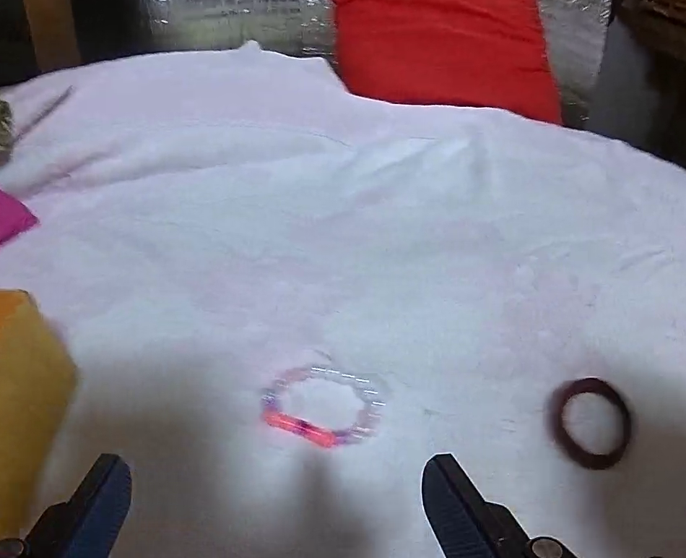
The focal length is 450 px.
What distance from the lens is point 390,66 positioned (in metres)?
0.65

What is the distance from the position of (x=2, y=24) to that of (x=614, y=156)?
1012mm

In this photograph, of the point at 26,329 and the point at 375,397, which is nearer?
the point at 26,329

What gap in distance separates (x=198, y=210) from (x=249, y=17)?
0.66 meters

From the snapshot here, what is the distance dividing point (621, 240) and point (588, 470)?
239mm

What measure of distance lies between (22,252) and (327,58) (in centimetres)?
74.0

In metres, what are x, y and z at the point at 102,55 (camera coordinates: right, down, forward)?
(-0.445, -0.463, 0.703)

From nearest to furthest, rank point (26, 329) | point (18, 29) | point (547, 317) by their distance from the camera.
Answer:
point (26, 329) → point (547, 317) → point (18, 29)

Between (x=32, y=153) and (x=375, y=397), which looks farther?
(x=32, y=153)

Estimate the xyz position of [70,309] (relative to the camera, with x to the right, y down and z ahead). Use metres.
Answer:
(-0.171, 0.015, 0.243)

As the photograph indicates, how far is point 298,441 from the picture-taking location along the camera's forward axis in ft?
0.62

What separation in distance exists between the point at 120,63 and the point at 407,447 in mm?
576

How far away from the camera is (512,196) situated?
375 millimetres

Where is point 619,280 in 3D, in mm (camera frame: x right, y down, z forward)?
(212, -7, 292)

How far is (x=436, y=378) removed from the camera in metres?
0.22

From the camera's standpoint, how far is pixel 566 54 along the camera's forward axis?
2.634ft

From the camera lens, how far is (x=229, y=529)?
6.03 inches

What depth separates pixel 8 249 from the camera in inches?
12.33

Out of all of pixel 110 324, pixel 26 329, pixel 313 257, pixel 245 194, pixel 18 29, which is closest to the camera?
pixel 26 329

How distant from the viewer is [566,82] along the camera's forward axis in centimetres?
84.8

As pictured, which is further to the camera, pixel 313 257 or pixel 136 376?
pixel 313 257

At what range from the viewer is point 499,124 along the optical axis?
0.52m

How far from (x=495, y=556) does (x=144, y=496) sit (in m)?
0.15
